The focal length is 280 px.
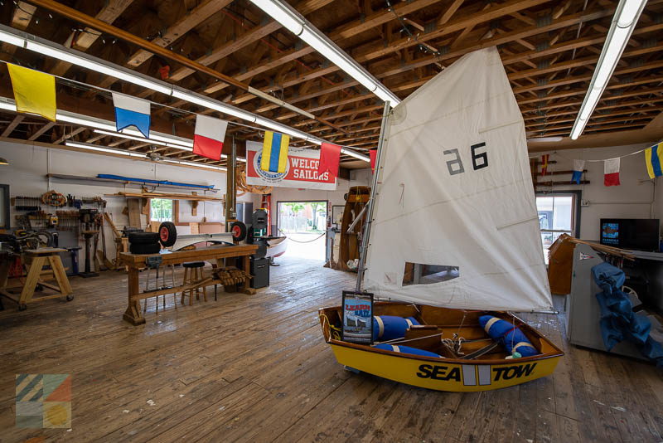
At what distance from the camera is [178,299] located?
5.25 m

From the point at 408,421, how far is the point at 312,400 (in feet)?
2.54

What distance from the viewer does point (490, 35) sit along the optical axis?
3.06 metres

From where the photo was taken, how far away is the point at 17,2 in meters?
2.62

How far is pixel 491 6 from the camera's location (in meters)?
2.60

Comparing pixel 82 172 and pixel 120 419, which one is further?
pixel 82 172

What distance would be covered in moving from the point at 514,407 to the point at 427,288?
1.22m

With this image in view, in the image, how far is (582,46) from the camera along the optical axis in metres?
3.26

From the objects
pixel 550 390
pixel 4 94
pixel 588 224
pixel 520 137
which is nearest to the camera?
pixel 520 137

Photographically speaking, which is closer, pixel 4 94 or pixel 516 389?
pixel 516 389

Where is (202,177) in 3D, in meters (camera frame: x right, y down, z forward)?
(-4.84, -1.66, 10.52)

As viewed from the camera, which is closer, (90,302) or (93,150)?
(90,302)

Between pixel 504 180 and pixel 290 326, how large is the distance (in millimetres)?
3205

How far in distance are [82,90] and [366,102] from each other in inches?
190

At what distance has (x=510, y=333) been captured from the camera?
2852 mm

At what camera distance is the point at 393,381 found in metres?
2.67

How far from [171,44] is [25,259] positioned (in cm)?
455

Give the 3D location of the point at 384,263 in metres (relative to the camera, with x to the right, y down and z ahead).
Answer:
(0.45, 0.36, 2.41)

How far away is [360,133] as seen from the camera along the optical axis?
287 inches

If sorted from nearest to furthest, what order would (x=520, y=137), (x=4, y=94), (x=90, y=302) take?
(x=520, y=137)
(x=4, y=94)
(x=90, y=302)

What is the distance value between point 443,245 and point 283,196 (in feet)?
35.2

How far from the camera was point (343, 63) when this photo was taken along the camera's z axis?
3172 millimetres

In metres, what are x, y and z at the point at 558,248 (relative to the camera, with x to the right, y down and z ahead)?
(4.52, 0.54, 5.59)
